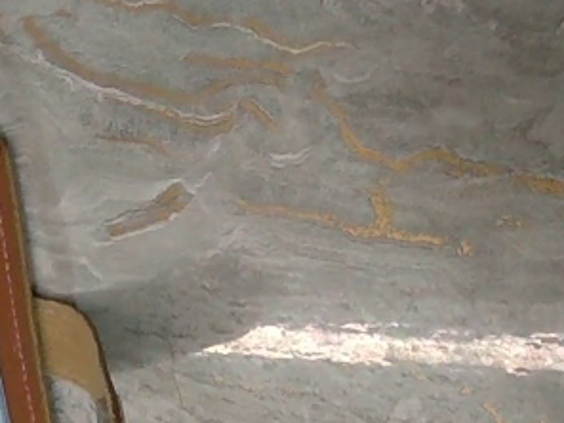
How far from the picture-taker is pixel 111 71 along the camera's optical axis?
15.7cm

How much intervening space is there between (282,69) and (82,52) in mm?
46

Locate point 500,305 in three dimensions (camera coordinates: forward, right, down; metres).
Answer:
(0.144, 0.042, 0.018)

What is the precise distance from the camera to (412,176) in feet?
0.467

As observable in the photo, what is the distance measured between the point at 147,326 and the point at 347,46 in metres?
0.082

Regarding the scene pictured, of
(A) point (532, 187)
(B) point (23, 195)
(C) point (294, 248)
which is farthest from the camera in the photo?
(B) point (23, 195)

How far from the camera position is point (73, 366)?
0.185 meters

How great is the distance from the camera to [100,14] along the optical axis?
154mm

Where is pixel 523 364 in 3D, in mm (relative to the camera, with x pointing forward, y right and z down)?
(147, 47, 30)

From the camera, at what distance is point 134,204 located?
166 mm

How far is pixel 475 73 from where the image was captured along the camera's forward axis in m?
0.132

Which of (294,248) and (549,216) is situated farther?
(294,248)

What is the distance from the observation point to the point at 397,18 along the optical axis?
0.440 ft

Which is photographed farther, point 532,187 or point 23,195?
point 23,195

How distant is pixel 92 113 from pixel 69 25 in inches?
0.76

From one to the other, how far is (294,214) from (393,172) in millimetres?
23

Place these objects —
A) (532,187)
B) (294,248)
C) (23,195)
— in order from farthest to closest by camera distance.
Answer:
(23,195), (294,248), (532,187)

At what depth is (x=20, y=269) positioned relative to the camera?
17.8 cm

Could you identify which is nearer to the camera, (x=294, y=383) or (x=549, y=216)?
(x=549, y=216)

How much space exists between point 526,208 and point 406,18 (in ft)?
0.135

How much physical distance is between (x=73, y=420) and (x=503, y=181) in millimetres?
126

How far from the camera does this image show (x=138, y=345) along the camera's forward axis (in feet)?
0.586

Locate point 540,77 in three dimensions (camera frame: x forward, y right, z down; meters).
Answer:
(0.129, 0.045, -0.023)
